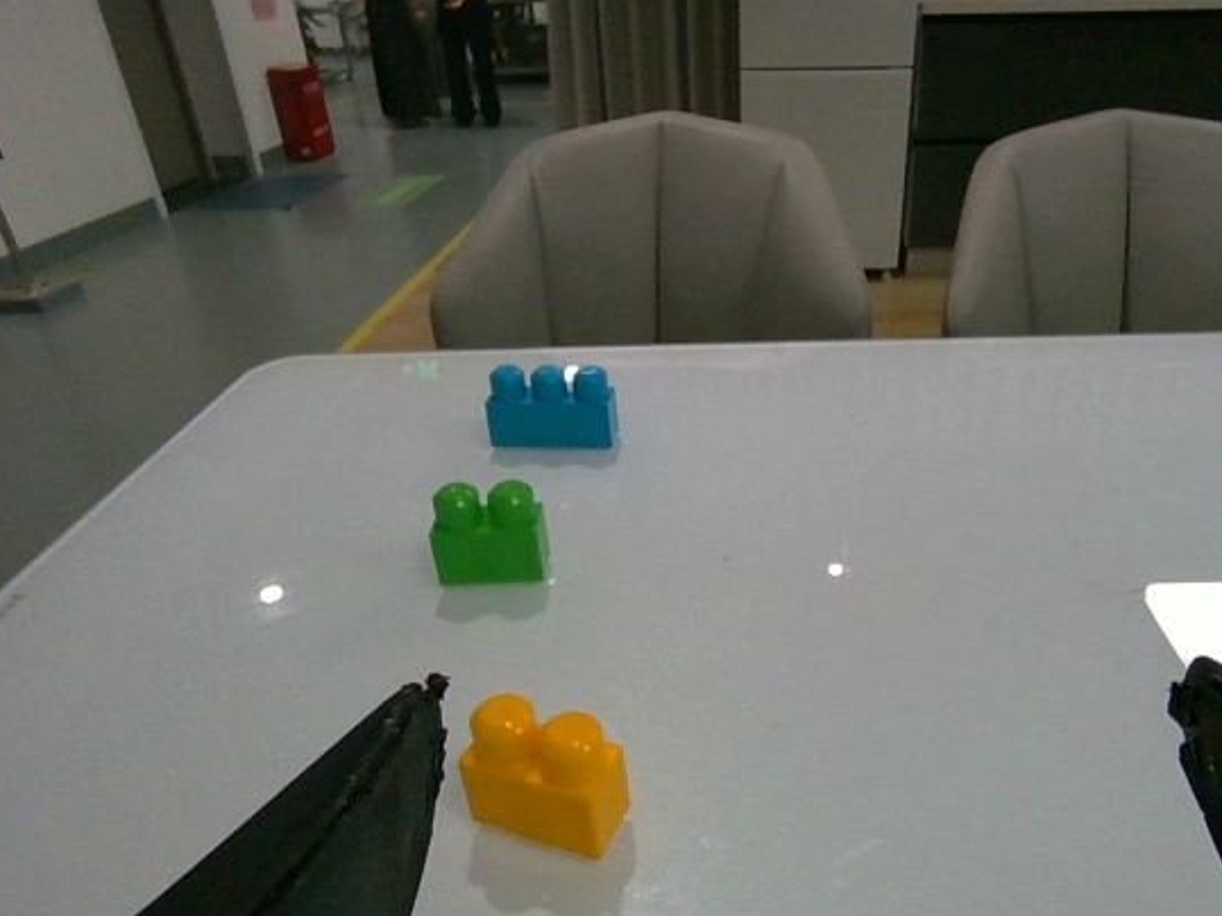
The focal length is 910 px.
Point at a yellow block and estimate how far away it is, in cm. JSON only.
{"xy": [542, 774], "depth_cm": 36.9}
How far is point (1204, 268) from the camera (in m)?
1.014
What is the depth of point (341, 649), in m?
0.502
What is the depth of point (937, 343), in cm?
88.7
